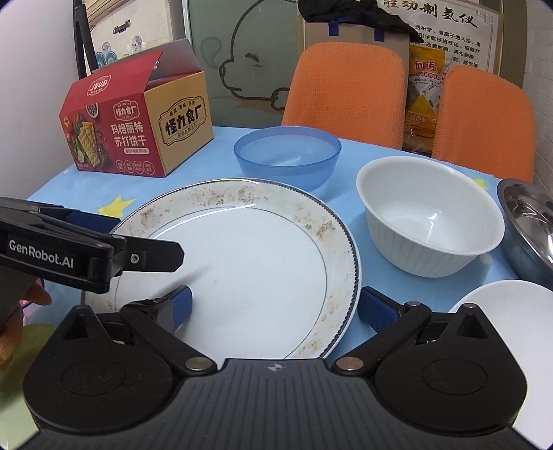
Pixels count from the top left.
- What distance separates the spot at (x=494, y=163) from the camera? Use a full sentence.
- The spot at (x=494, y=163) is at a depth of 52.8 centimetres.
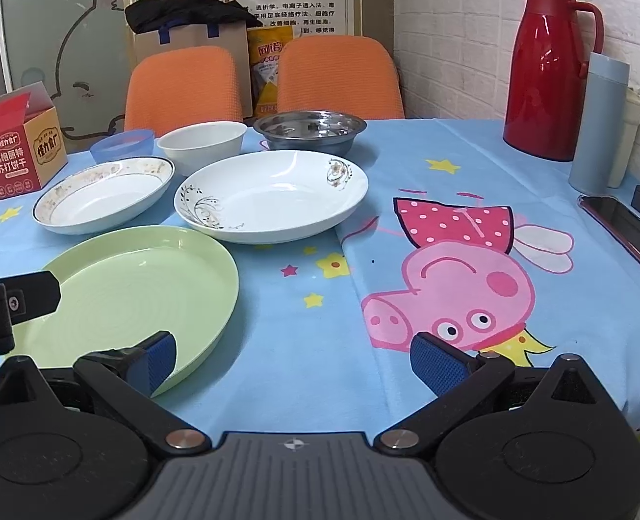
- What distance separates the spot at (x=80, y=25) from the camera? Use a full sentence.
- The spot at (x=80, y=25) is at a depth of 105.3 centimetres.
